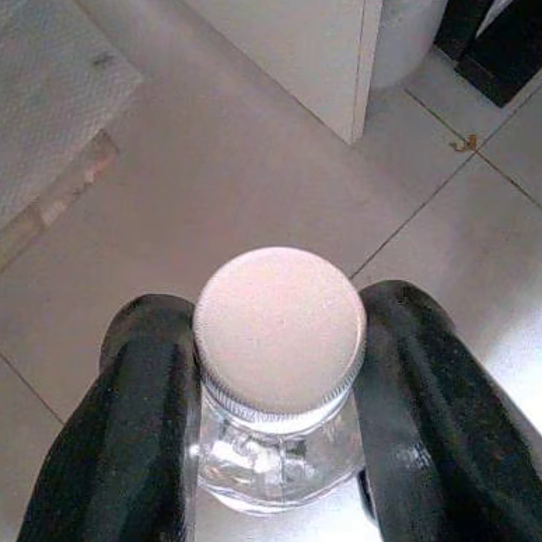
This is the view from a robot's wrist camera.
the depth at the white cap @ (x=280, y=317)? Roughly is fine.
9 centimetres.

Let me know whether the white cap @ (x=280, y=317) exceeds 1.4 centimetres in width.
Yes.

